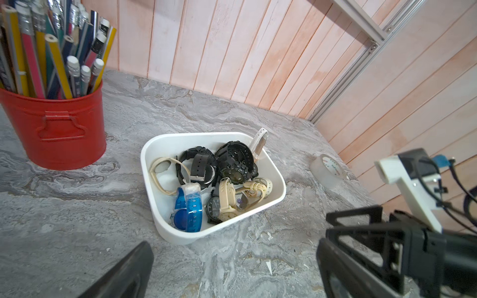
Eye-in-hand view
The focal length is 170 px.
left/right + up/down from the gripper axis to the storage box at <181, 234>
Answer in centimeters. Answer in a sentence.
In the gripper frame, pointing the fingers straight at the storage box at <181, 234> calls for a shift of 6.0 cm left and 7.3 cm down.
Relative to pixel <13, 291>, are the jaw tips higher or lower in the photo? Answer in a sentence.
The jaw tips are higher in the photo.
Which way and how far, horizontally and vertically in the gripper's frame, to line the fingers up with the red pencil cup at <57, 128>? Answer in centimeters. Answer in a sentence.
The sideways and vertical offset from the gripper's axis to the red pencil cup at <57, 128> is 20.4 cm left and 2.5 cm up.
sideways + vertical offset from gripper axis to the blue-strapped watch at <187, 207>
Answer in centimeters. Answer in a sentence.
In the gripper frame, pointing the fingers straight at the blue-strapped watch at <187, 207> calls for a shift of 5.7 cm left and 6.0 cm down.
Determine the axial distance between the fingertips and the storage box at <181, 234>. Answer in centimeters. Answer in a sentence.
To be level with the storage box at <181, 234>, the gripper must still advance 6.7 cm.
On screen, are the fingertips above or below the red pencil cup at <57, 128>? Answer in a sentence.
The fingertips appear below the red pencil cup at <57, 128> in the photo.
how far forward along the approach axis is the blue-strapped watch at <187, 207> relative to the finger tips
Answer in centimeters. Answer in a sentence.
The along-axis distance from the fingertips to the blue-strapped watch at <187, 207> works out to 9.1 cm.
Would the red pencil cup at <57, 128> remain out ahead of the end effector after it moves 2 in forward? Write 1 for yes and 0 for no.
1
